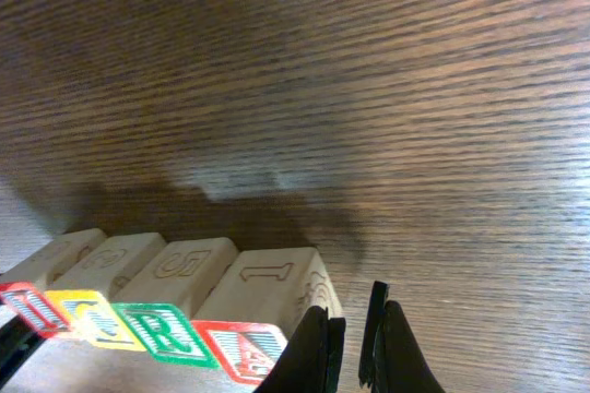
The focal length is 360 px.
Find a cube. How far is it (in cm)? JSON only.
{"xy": [84, 289], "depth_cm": 11.3}
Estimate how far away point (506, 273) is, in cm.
9.6
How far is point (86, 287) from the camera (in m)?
0.114
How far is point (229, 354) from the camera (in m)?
0.106
